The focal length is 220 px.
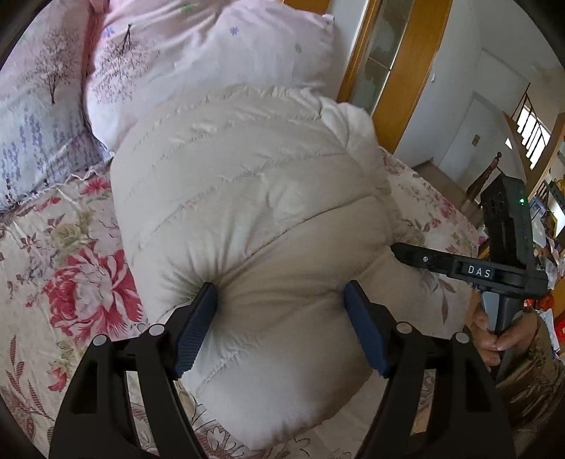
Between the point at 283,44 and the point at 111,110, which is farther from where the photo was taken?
the point at 283,44

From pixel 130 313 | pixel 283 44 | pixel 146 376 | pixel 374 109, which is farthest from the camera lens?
pixel 374 109

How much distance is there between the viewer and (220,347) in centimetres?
9.6

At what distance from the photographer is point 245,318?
0.104m

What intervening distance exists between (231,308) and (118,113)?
327 mm

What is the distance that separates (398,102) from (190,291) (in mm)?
1785

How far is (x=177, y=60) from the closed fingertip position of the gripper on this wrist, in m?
0.353

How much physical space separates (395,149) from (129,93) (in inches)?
70.11

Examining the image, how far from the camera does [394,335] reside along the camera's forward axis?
68 mm

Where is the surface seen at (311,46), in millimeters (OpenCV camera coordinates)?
(65, -393, 343)

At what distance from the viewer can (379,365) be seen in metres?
0.062

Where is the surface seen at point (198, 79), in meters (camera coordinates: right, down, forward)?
(-0.132, -0.238, 0.268)

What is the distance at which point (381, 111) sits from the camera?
1386 mm

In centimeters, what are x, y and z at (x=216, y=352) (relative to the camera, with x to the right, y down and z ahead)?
(-3.3, 6.2, 9.4)

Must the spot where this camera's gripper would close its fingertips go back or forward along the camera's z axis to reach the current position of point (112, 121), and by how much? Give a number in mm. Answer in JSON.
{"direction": "forward", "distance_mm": 95}

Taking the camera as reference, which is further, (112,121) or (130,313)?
(112,121)

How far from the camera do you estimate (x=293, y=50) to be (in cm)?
32.4

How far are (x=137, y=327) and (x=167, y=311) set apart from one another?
66 mm

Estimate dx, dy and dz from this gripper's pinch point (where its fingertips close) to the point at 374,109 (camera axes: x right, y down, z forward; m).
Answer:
(0.729, -0.973, 1.277)

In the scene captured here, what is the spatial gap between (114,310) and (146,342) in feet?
0.402

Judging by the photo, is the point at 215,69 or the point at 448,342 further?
the point at 215,69

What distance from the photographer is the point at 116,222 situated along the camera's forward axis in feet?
0.623

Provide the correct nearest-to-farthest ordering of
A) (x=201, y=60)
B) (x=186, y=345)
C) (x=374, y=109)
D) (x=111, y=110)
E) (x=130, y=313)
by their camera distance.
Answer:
(x=186, y=345) < (x=130, y=313) < (x=111, y=110) < (x=201, y=60) < (x=374, y=109)

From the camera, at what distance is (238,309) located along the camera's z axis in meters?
0.107

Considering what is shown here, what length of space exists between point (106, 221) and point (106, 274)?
67mm

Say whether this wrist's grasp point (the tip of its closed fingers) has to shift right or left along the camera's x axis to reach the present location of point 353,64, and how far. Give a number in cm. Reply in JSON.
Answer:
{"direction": "right", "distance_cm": 27.1}

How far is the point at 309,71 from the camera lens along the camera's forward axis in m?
0.383
